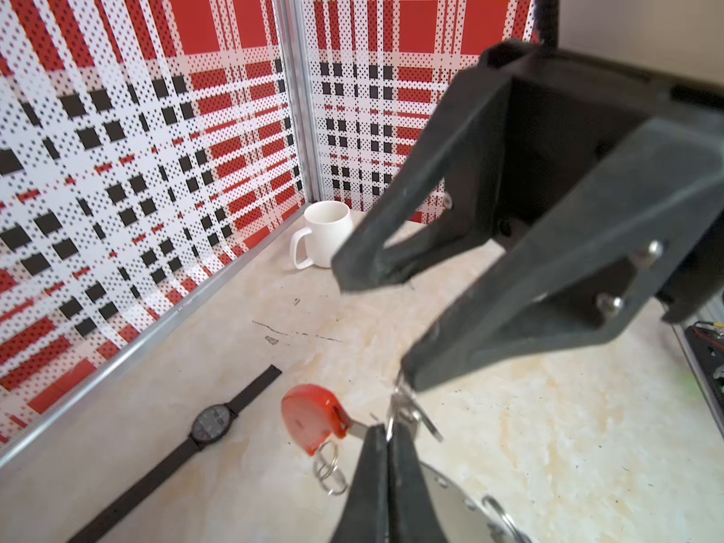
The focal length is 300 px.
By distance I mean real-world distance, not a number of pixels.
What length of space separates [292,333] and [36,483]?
0.278 m

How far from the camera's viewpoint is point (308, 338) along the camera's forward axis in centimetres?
45.0

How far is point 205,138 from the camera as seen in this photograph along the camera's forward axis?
53.0 cm

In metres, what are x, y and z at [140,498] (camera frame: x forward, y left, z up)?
(0.317, 0.212, -0.205)

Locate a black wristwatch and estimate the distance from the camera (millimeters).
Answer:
(211, 424), 360 millimeters

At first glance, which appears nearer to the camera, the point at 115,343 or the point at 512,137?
the point at 512,137

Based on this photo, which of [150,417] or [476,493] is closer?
[476,493]

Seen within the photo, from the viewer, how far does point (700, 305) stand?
0.275ft

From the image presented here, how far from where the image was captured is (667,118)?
6.5 centimetres

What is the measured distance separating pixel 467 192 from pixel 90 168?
48.1 centimetres

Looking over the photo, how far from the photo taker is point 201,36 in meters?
0.478

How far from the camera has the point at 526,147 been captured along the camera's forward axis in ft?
0.330

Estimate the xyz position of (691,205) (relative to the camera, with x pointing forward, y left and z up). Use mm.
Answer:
(58, -69, 13)

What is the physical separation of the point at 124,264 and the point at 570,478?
0.617m

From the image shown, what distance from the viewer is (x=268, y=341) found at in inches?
17.75

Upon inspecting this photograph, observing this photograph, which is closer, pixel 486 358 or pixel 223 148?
pixel 486 358

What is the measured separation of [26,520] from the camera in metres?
0.314

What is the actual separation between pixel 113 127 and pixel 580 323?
0.531 m

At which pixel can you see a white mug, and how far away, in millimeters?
(324, 233), 521 millimeters
